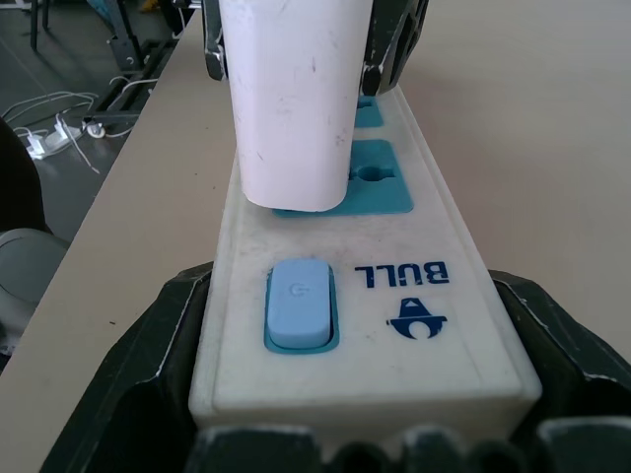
Question: How far apart, point to point, are the blue switch seen at (299, 301) and the power strip seen at (394, 334)? Answer in centimeters.
Answer: approx. 1.8 centimeters

Question: How far does the camera sit from the blue switch seen at (299, 301)? Answer in centimeters.
Answer: approx. 6.7 centimeters

Question: How far from the camera would you say pixel (556, 311) is? Answer in centimeters.
Answer: approx. 7.1 centimeters

Question: Estimate the camera's range to the power strip seen at (394, 334). Answer in centimeters.
Answer: approx. 6.8 centimeters

